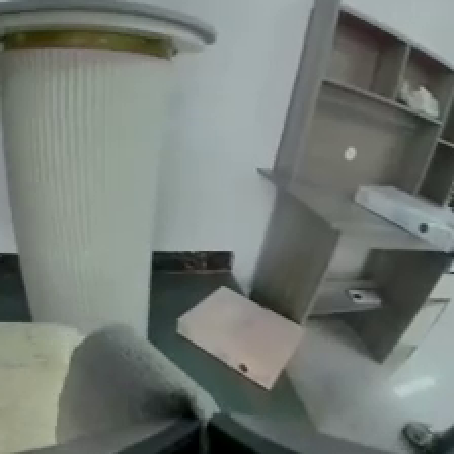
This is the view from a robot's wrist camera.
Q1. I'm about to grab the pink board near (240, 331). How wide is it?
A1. 0.337 meters.

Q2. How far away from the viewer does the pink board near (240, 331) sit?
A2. 0.927 meters.

